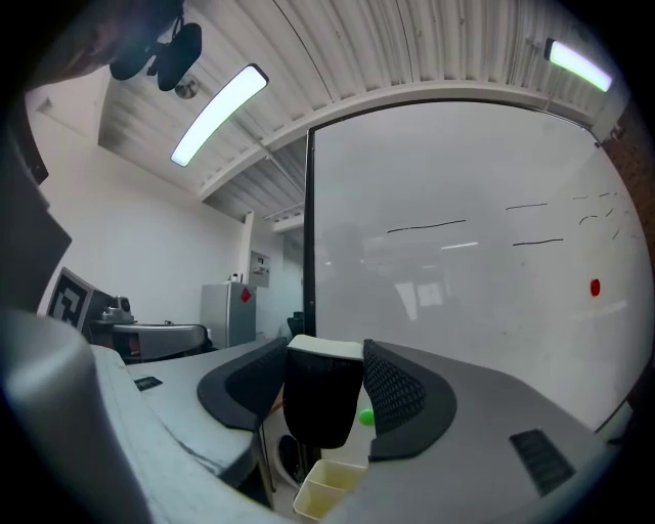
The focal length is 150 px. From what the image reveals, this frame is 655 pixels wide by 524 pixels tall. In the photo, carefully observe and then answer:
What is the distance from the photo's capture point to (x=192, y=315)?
185.4 centimetres

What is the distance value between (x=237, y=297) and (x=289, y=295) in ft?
5.667

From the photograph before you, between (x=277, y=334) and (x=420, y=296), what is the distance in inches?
138.28

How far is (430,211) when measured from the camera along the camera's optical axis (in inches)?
8.76

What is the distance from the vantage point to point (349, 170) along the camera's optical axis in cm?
30.3

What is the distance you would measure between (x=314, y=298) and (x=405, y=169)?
29.7 cm

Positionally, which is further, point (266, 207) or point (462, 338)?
point (266, 207)

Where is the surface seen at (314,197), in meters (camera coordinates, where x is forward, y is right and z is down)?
(0.317, -0.027, -0.137)

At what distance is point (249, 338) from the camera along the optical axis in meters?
2.099

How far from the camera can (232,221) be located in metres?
2.793

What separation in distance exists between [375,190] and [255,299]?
2.538 meters

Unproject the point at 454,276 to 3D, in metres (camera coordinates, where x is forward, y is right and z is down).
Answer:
(0.187, 0.185, 0.023)

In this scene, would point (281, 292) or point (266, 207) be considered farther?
point (281, 292)

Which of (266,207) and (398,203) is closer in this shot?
(398,203)

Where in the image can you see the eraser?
(321, 409)

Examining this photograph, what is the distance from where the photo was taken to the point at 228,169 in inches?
68.53

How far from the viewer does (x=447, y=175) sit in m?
0.222

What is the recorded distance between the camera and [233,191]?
2418 mm
